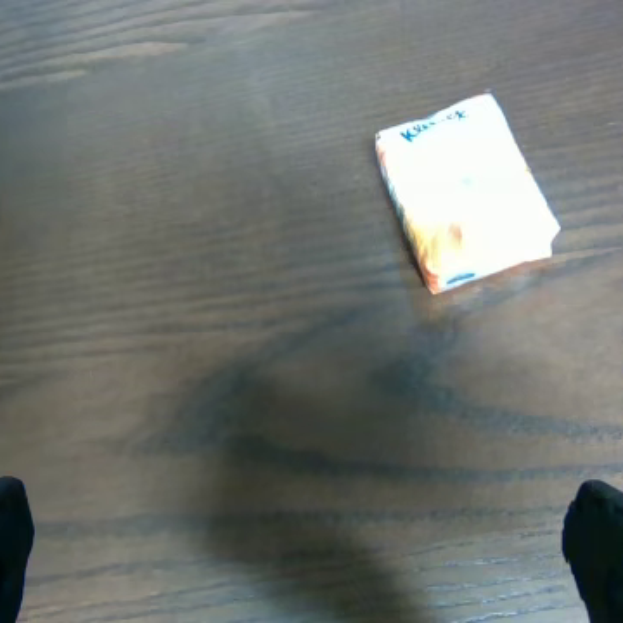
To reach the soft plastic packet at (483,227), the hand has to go right.
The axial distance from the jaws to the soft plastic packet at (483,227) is 146 mm.
